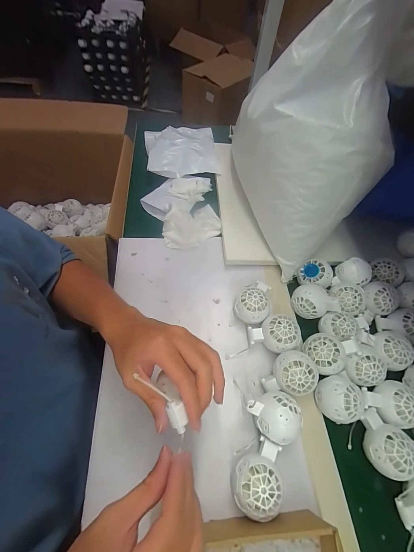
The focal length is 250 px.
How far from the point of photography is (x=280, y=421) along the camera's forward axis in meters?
0.32

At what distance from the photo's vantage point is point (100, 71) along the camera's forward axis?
6.789ft

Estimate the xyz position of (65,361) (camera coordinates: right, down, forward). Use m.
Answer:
(-0.186, 0.112, 0.323)

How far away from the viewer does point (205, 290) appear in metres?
0.48

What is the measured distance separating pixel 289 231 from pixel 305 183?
8.3 cm

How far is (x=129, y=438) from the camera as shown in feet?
1.13

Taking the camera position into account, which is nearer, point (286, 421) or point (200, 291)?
point (286, 421)

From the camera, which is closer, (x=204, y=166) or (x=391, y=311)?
(x=391, y=311)

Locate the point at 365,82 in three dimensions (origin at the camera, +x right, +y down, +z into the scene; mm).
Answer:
(219, -267, 340)

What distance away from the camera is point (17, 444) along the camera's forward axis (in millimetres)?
249

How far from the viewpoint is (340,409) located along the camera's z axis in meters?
0.34

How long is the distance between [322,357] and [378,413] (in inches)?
4.42

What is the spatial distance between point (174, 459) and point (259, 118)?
1.491 feet

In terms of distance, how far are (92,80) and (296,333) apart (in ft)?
9.04

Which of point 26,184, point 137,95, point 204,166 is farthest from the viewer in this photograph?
point 137,95

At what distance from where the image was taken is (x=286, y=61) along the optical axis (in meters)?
0.35

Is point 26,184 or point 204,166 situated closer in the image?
point 204,166

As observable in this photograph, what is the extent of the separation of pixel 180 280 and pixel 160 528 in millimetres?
363

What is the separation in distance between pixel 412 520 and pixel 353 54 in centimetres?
59.8

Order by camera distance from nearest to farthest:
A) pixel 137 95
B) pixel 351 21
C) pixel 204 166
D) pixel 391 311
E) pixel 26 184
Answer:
pixel 351 21, pixel 391 311, pixel 204 166, pixel 26 184, pixel 137 95

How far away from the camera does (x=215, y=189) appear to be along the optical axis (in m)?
0.61

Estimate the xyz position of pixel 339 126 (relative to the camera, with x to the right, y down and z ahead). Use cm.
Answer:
(18.9, -21.4, 35.2)

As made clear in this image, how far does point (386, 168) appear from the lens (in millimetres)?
404
